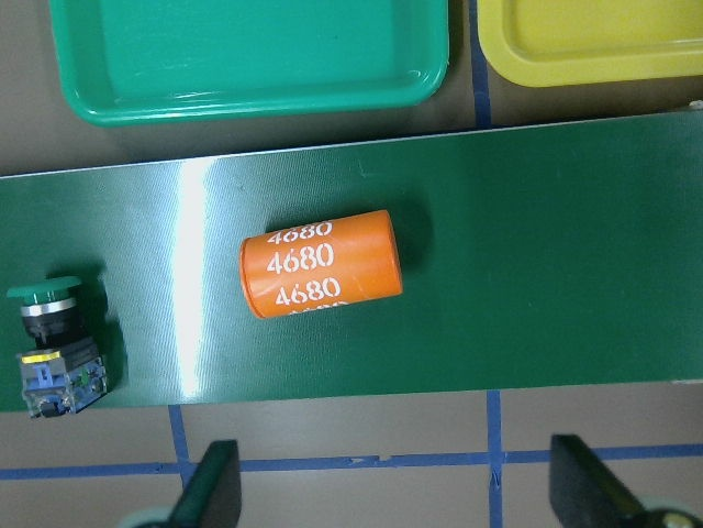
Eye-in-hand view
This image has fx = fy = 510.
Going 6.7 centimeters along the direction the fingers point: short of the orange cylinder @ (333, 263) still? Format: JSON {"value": true}
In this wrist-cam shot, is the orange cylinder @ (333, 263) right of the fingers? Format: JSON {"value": false}
